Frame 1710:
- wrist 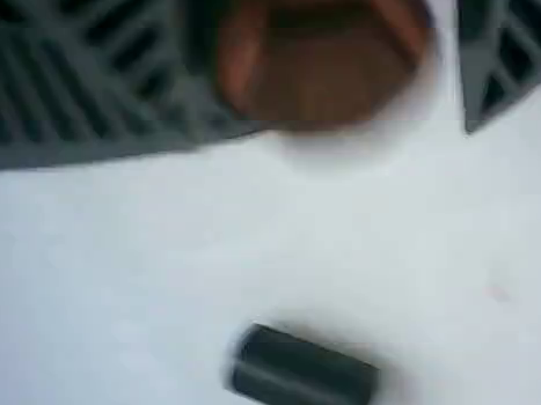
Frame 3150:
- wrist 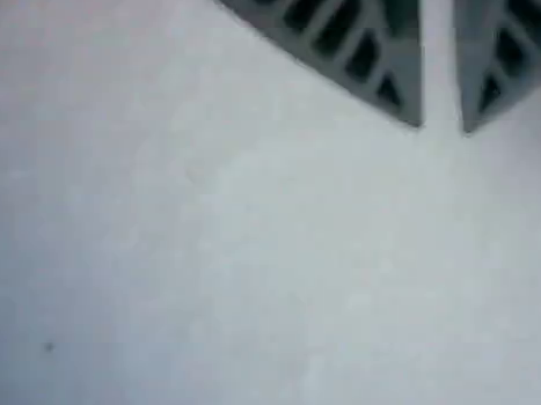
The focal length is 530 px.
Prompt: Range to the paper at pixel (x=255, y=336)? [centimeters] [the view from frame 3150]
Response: about 16.4 centimeters

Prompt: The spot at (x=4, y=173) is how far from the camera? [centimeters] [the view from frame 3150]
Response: about 17.3 centimeters

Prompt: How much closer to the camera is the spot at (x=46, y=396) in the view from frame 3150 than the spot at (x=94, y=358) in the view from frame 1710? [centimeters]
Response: 4.2 centimeters

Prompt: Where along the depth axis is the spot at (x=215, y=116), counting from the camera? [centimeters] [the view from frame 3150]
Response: about 18.8 centimeters

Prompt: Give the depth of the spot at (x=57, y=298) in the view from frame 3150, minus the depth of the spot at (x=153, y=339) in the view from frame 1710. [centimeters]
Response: -4.4 centimeters

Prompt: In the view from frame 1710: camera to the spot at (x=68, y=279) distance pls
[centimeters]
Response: about 20.3 centimeters

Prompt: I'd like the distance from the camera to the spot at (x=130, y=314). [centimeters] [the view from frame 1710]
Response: about 20.7 centimeters

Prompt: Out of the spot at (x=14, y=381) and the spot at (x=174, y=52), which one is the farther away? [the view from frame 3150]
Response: the spot at (x=174, y=52)

